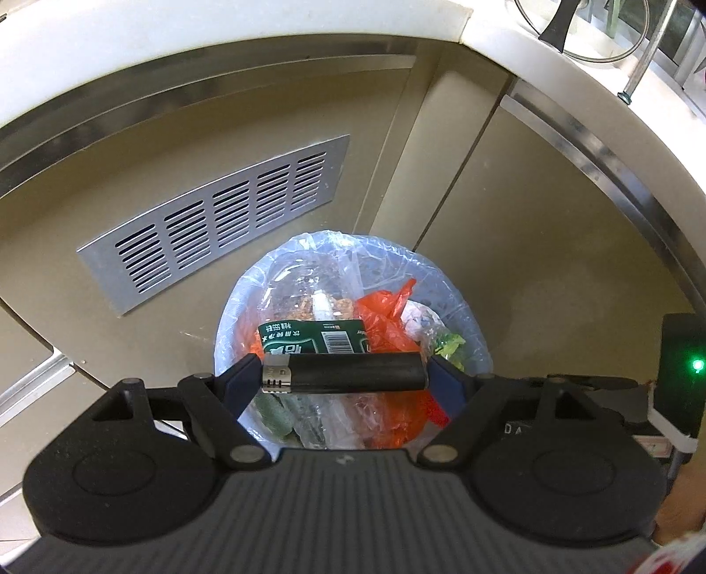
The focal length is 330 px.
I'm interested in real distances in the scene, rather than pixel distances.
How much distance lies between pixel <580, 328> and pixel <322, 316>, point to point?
about 0.269 m
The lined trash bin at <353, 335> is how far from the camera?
about 0.265 m
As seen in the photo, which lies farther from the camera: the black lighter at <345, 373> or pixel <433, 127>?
pixel <433, 127>
